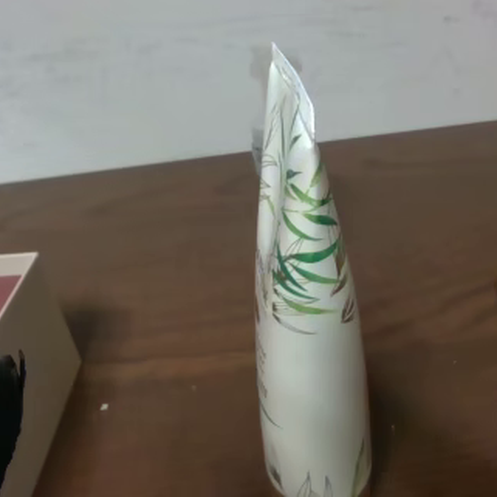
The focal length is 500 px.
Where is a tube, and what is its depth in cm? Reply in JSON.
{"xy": [308, 296], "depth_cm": 16.8}
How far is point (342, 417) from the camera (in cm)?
19.4
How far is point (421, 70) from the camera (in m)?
0.571
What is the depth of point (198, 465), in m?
0.266
